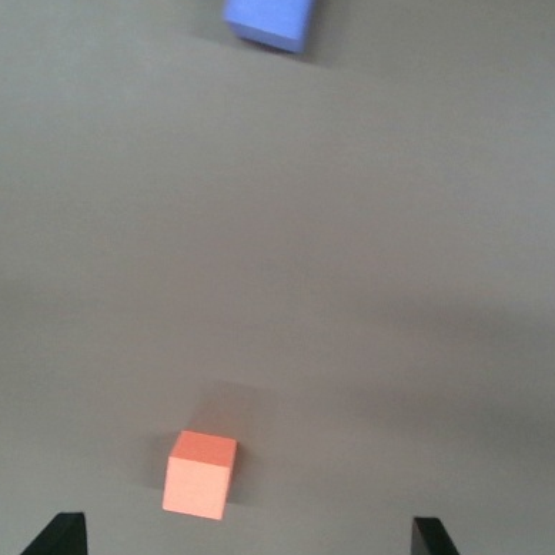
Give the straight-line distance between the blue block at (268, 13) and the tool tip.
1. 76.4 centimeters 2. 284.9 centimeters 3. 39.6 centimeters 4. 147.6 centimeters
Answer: 3
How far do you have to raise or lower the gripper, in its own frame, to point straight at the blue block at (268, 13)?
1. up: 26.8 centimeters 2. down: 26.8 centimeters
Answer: 1
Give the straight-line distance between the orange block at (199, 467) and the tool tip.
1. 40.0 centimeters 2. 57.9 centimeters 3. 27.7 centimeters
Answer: 1
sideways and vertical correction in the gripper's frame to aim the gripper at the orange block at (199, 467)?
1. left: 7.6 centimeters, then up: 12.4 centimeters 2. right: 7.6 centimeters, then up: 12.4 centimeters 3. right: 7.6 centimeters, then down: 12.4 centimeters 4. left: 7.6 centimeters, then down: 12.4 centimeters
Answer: 4
